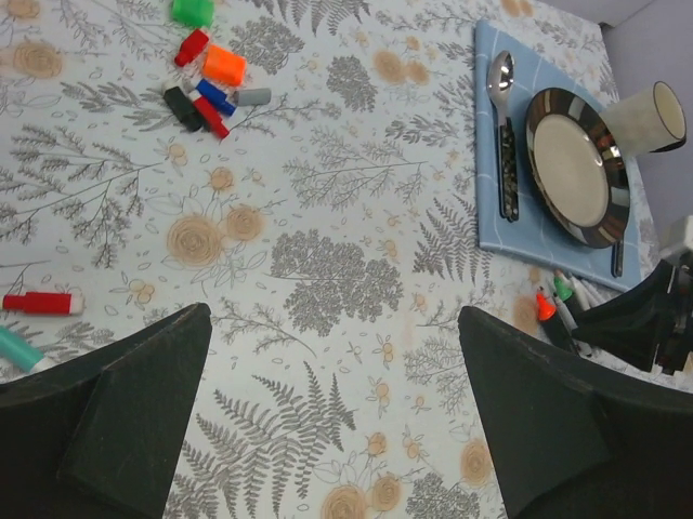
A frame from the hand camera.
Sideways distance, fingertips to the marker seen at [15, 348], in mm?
185mm left
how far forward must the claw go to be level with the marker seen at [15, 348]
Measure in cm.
3.4cm
